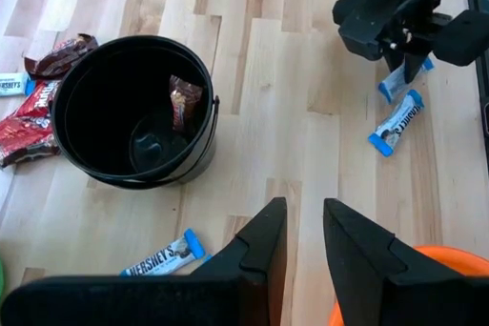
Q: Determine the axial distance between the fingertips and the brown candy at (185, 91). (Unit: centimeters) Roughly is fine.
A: 24
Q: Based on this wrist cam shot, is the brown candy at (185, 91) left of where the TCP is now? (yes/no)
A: Yes.
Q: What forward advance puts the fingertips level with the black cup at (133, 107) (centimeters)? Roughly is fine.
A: 28
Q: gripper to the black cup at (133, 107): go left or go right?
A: left
